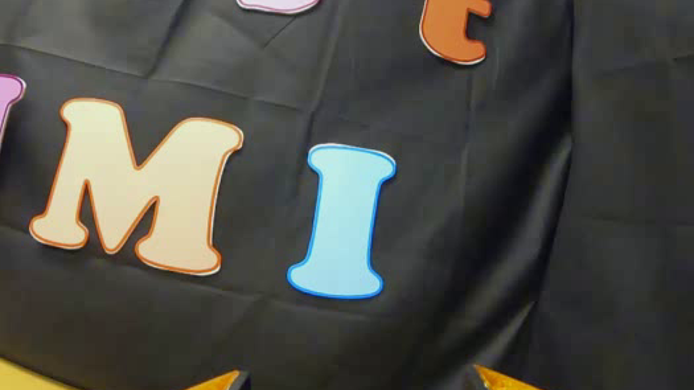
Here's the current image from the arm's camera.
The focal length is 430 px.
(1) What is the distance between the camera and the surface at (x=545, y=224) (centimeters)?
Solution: Roughly 86.9 cm
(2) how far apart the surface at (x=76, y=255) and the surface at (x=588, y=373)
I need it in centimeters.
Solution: Roughly 97.2 cm
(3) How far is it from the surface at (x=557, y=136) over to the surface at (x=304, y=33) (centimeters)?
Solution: Roughly 63.8 cm
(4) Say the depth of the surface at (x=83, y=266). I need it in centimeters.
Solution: Roughly 63.3 cm
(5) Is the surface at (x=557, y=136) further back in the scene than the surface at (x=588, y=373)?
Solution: Yes
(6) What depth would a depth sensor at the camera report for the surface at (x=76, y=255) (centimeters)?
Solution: Roughly 63.2 cm
